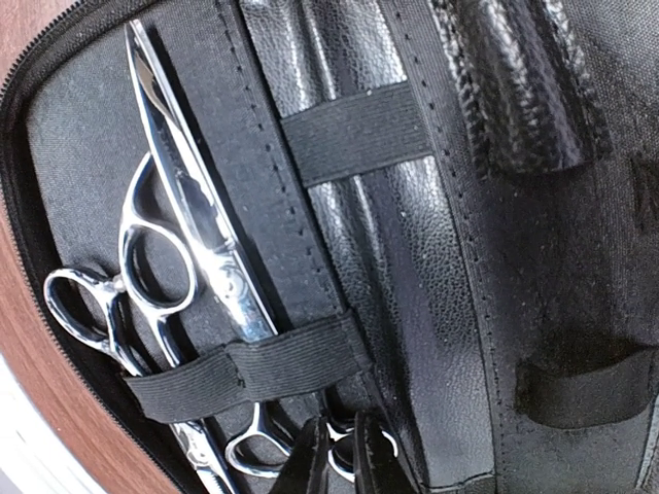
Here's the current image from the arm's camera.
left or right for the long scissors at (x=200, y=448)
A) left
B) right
A
